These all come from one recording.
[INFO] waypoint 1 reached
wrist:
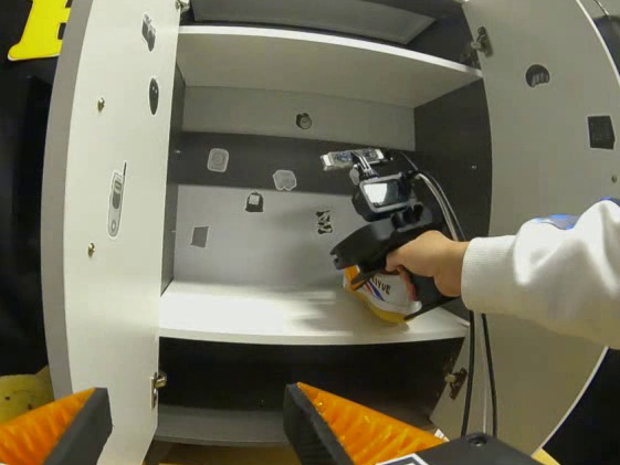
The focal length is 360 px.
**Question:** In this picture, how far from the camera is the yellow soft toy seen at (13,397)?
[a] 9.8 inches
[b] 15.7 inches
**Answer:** b

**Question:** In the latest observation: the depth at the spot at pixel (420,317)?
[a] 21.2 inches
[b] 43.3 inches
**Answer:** a

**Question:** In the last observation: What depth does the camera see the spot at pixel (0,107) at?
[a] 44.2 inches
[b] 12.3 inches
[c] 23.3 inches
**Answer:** c

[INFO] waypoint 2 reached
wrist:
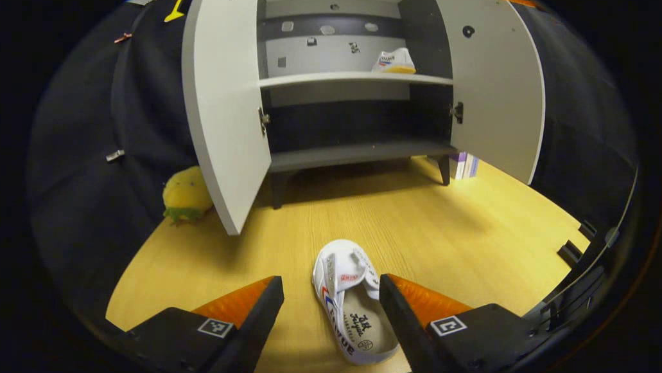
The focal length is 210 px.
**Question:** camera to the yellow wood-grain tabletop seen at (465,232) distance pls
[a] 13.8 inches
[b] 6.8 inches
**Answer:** a

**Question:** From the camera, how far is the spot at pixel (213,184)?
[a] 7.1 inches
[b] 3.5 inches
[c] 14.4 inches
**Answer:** a

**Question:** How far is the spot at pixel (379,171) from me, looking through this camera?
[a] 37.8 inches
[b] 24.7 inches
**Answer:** b

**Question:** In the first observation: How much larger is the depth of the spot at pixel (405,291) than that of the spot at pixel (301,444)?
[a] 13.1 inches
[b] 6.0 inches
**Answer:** a

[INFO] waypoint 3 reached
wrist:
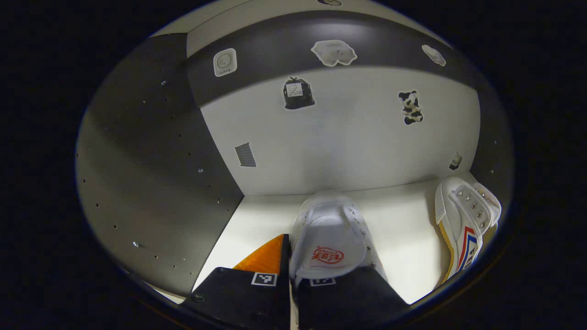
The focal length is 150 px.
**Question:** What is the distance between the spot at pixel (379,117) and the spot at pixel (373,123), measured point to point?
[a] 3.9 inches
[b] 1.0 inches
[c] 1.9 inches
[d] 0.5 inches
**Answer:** d

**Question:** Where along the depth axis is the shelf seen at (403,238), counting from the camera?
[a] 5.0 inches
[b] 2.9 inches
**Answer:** a

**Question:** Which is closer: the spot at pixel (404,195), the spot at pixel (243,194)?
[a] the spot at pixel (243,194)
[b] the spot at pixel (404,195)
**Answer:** b

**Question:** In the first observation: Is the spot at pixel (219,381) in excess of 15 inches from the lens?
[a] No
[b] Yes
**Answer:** b

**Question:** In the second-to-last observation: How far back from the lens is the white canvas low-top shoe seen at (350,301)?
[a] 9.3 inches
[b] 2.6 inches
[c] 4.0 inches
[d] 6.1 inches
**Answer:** a

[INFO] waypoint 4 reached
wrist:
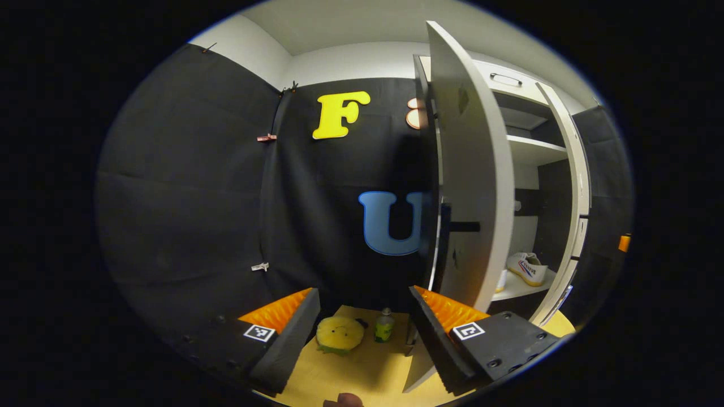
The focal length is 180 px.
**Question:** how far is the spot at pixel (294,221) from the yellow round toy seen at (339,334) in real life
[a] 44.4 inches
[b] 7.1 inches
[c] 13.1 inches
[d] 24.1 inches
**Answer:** d

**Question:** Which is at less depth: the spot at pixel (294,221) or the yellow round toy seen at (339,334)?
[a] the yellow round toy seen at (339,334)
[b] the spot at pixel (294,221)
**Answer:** a

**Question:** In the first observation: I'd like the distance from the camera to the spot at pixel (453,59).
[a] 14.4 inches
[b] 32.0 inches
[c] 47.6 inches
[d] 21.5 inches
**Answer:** d

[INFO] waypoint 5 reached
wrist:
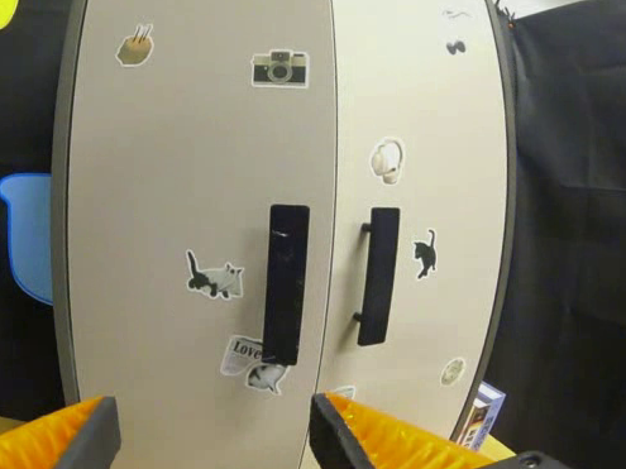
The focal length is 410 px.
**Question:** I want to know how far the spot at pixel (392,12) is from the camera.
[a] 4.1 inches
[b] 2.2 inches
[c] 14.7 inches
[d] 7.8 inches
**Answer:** c

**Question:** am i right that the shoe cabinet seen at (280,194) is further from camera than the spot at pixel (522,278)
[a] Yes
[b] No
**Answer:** b

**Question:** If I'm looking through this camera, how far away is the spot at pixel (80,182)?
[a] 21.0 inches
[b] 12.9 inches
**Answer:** b

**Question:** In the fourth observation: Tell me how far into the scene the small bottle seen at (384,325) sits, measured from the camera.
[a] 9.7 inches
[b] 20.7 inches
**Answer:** b

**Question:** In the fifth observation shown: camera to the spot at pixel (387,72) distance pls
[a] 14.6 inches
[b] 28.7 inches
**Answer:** a

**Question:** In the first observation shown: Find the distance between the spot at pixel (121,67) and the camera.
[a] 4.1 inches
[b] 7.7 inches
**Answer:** b

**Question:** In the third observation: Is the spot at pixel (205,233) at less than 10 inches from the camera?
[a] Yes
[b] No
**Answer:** a

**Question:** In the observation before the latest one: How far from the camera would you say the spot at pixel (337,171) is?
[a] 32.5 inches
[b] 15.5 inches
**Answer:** a

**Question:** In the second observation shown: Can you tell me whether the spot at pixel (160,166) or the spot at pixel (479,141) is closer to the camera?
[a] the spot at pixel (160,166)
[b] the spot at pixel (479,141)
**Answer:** b

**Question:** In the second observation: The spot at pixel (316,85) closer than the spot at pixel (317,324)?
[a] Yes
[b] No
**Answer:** b

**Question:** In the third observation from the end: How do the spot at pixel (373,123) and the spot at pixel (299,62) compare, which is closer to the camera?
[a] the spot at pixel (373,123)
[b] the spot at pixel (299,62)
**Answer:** b

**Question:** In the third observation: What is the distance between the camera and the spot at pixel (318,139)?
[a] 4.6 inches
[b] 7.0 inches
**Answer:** b

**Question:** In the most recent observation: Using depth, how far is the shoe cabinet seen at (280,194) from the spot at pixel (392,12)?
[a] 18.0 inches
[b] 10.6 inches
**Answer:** b

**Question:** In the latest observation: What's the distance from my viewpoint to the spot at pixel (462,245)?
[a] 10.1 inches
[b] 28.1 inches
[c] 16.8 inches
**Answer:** c

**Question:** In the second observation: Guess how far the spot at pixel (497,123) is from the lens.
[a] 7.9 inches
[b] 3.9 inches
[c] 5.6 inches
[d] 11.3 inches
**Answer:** d

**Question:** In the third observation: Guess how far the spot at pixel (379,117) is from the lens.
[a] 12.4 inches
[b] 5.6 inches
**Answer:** b

